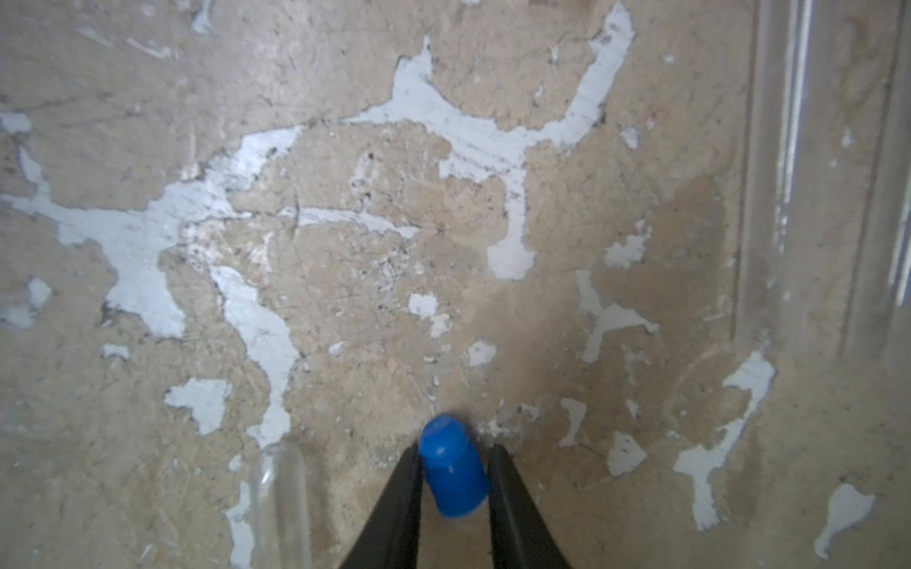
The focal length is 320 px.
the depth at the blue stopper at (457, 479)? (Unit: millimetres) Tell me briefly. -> Close to 86 mm.
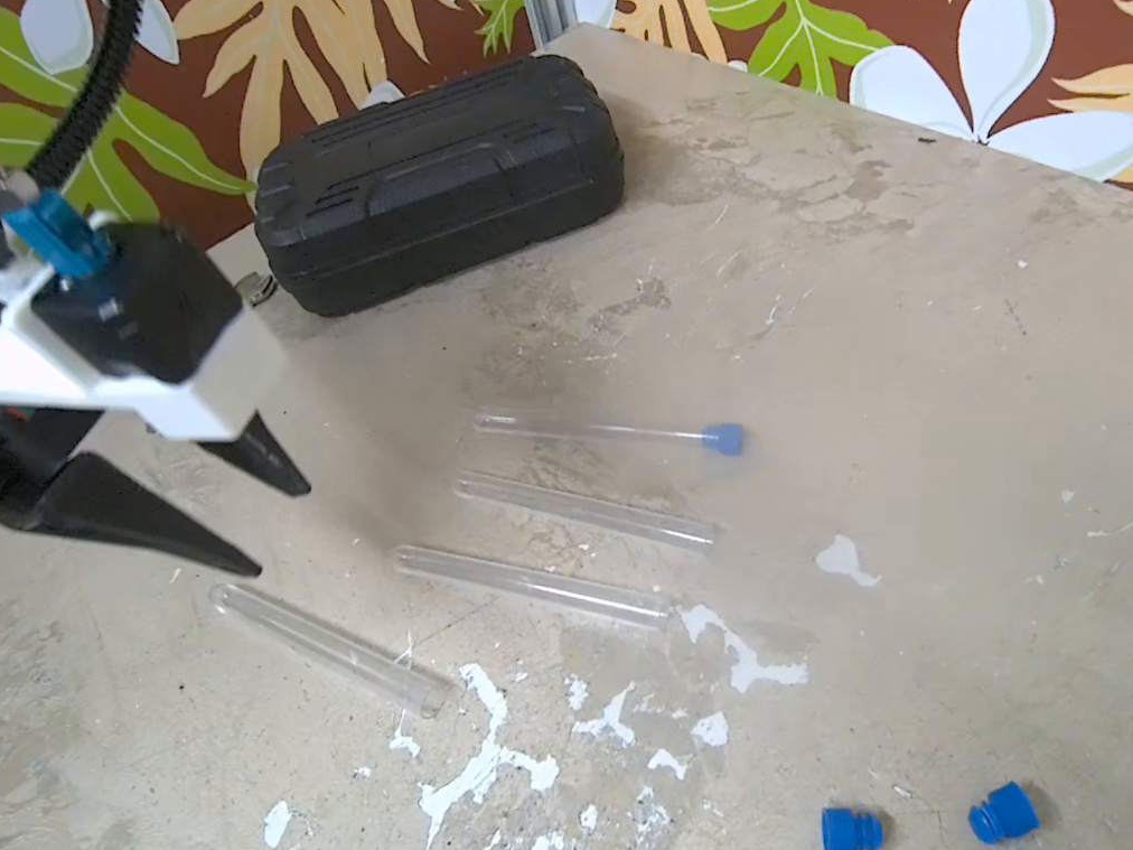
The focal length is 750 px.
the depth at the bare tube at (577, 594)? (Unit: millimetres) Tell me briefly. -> Close to 362 mm.
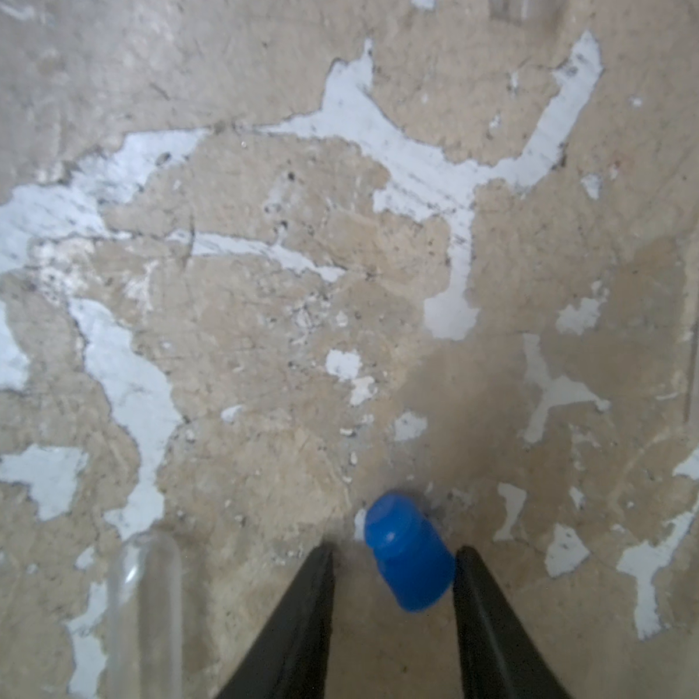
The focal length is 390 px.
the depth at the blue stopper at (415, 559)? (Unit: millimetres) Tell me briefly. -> Close to 86 mm.
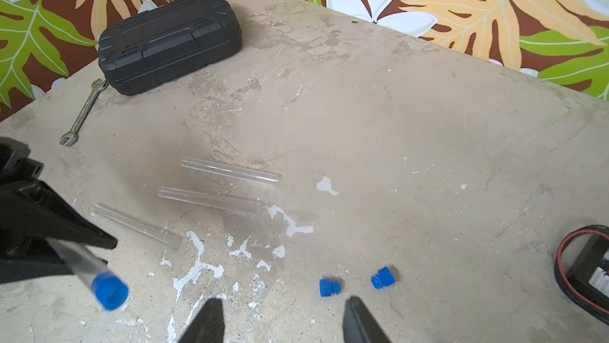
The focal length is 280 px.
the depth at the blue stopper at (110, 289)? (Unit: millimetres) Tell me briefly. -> Close to 172 mm.
